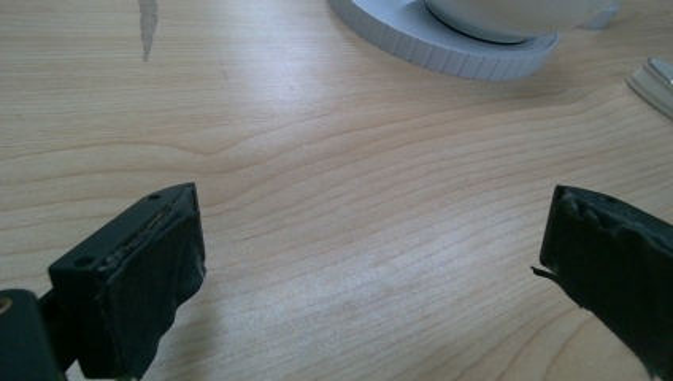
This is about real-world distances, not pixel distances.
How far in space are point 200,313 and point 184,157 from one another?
6.2cm

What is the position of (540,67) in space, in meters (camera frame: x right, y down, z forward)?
(0.138, -0.082, 0.230)

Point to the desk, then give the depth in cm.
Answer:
(332, 199), 13.3 cm

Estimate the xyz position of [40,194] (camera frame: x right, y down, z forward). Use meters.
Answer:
(-0.098, 0.002, 0.113)

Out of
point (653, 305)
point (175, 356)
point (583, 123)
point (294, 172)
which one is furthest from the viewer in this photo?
point (583, 123)

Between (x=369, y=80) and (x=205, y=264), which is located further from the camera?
(x=369, y=80)

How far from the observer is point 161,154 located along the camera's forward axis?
132mm

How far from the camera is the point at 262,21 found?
0.204 meters

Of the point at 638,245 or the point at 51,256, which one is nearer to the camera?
the point at 638,245

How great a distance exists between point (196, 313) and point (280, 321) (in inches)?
0.96

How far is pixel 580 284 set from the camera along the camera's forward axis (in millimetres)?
77

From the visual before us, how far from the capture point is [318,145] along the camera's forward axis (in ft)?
0.490

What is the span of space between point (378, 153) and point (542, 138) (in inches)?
3.78

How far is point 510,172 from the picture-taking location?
16.1 centimetres

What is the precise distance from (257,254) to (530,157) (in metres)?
0.141

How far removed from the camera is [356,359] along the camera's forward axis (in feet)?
0.325

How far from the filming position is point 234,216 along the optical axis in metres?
0.121

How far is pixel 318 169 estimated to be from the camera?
14.1 centimetres
